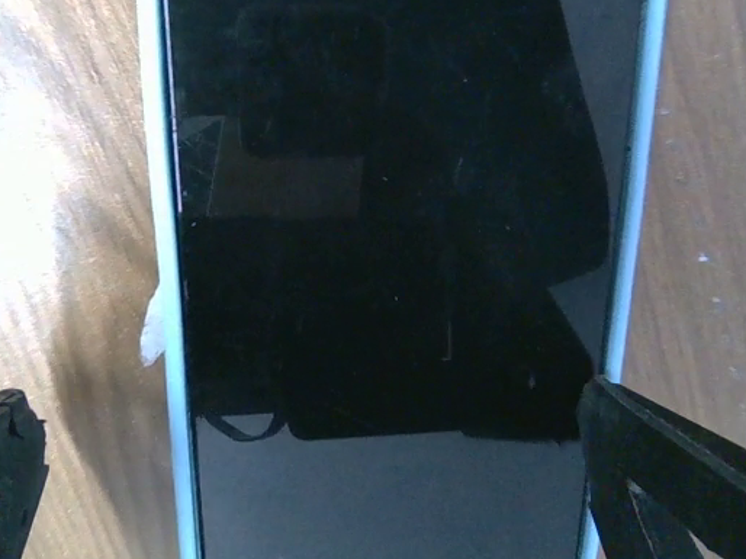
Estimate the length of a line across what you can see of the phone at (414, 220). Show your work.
Real span ≈ 7.5 cm
Opposite edges: (156, 220), (639, 220)
Span in the image = 639 - 156 = 483 px
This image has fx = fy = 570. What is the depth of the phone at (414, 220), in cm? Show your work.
Depth = focal length × real span / span in the image = 570 × 7.5 / 483 = 8.9 cm
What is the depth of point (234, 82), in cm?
8.1
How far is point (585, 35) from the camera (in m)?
0.082
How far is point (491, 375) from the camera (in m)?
0.094
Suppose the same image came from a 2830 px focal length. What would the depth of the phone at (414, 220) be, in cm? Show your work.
Depth = focal length × real span / span in the image = 2830 × 7.5 / 483 = 43.9 cm
